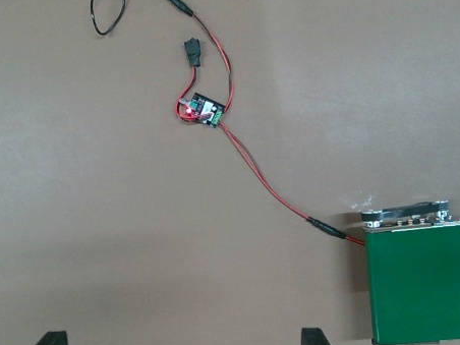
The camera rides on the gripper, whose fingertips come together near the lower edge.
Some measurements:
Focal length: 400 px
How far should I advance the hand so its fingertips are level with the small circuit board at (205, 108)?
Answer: 41.4 centimeters
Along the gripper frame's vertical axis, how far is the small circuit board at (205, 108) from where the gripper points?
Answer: 14.3 centimeters up
